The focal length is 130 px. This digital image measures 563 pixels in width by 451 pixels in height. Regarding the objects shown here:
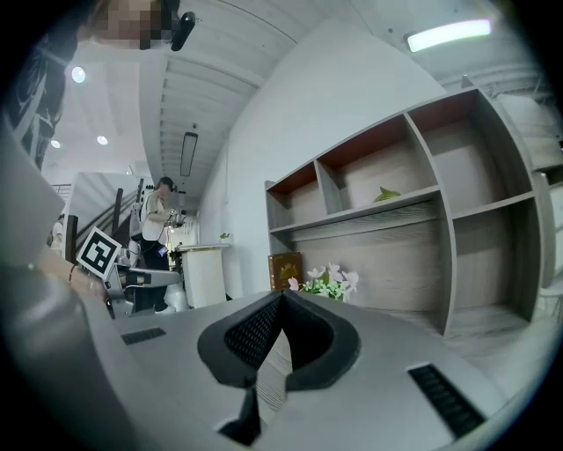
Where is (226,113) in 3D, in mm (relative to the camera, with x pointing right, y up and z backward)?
(-845, 1690, -1584)

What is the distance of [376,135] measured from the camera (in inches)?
11.68

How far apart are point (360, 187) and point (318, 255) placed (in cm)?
31.7

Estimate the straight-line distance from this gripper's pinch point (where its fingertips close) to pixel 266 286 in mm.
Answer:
877

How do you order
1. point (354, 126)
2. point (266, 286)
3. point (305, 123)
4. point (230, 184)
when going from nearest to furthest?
point (354, 126), point (305, 123), point (266, 286), point (230, 184)

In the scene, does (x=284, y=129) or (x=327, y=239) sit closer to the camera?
(x=327, y=239)

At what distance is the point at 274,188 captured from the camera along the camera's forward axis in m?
0.63

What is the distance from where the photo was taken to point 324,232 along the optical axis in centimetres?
52.4

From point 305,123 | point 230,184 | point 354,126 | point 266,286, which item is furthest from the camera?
point 230,184

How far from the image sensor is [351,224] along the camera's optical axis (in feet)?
1.43

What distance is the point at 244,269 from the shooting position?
1.19 meters

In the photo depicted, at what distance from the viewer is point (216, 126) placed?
1.78 m

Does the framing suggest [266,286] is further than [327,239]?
Yes

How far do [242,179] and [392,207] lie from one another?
1272mm

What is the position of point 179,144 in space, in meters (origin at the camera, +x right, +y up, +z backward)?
(-1.985, 1.547, -1.944)

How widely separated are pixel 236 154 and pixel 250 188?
2.359ft

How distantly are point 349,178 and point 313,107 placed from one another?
0.51 metres

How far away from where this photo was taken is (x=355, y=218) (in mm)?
421

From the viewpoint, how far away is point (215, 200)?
2.23m

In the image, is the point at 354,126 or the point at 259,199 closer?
the point at 354,126

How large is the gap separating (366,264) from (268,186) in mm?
552

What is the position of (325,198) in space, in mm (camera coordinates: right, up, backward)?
(138, 81, -403)

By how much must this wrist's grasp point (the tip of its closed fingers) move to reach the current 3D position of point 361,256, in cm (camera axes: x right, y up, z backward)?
(28.3, -5.9, -30.6)

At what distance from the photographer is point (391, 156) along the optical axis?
1.090 feet

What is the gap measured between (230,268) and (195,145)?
1.98 metres

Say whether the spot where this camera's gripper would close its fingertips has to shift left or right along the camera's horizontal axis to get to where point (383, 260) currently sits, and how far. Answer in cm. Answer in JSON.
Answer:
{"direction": "right", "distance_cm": 32.8}

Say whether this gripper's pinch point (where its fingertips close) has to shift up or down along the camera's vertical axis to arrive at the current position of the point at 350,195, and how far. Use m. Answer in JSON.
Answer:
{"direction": "up", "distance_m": 0.162}
